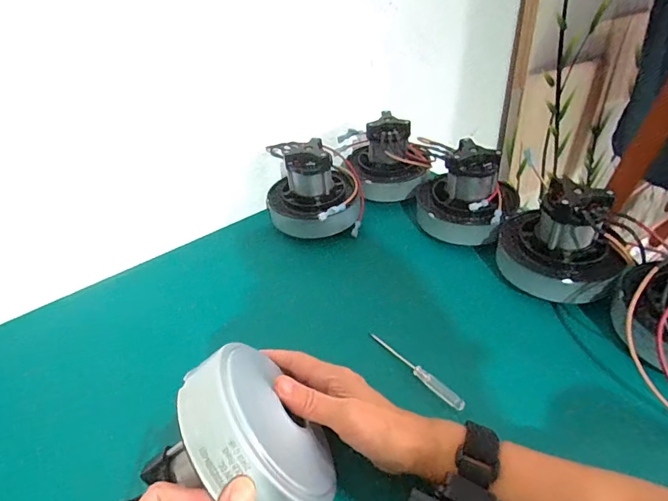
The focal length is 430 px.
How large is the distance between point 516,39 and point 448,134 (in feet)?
0.715

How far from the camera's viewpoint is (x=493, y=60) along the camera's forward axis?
0.849m

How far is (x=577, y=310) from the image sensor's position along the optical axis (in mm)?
456

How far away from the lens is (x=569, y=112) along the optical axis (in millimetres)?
957

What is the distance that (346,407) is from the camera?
29.4 cm

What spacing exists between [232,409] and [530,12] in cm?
87.4

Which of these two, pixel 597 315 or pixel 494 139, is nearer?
pixel 597 315

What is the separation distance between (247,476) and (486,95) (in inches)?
34.67

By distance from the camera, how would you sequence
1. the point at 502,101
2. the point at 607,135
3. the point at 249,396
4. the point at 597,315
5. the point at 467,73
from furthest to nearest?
1. the point at 607,135
2. the point at 502,101
3. the point at 467,73
4. the point at 597,315
5. the point at 249,396

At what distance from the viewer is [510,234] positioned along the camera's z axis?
0.491 meters

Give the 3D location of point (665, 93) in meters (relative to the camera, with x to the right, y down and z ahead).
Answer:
(0.592, -0.280, 0.762)

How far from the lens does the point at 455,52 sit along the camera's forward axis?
779 millimetres

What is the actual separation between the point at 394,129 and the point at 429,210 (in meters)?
0.132

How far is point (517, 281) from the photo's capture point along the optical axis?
1.571ft

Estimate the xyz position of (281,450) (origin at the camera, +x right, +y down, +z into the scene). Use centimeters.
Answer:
(-3.2, 12.3, 26.2)

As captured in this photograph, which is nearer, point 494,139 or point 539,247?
point 539,247

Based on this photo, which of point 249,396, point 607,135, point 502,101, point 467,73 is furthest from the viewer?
point 607,135

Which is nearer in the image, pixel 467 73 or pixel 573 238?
pixel 573 238

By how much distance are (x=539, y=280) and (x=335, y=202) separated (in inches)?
10.47

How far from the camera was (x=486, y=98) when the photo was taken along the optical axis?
35.63 inches

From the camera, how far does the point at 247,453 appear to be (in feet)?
0.786

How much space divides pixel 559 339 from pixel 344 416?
10.54 inches

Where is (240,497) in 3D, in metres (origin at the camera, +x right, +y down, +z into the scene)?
(-0.051, 0.134, 0.232)
